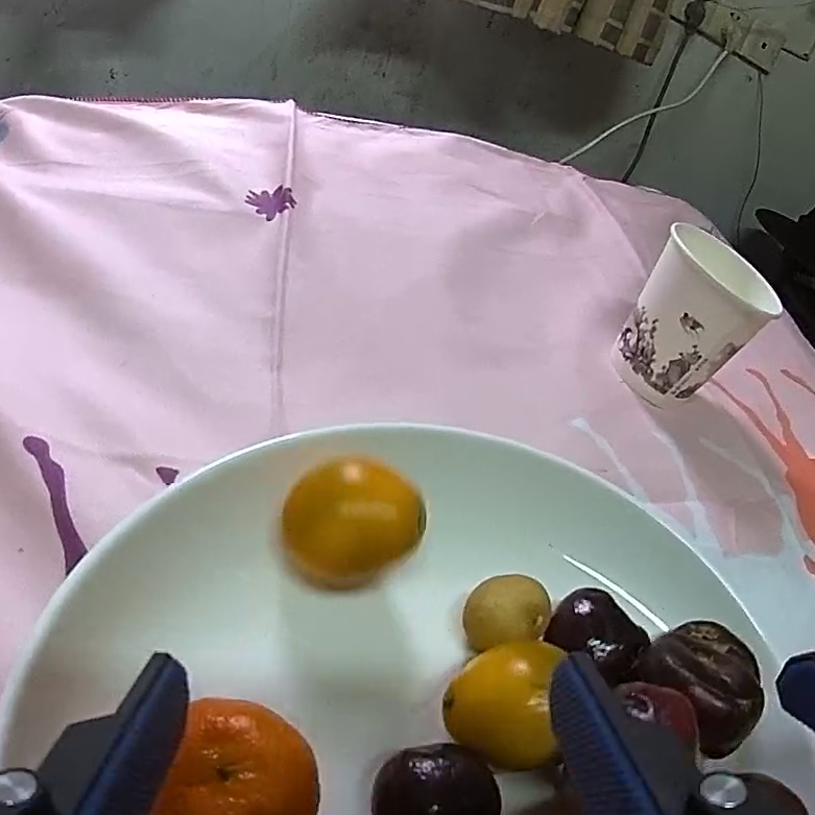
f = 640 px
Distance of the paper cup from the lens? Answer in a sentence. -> In camera coordinates, the paper cup has a depth of 0.278 m.
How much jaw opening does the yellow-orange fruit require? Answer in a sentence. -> The true width of the yellow-orange fruit is 0.043 m.
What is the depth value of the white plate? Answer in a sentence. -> Relative to the camera, the white plate sits at a depth of 0.177 m.
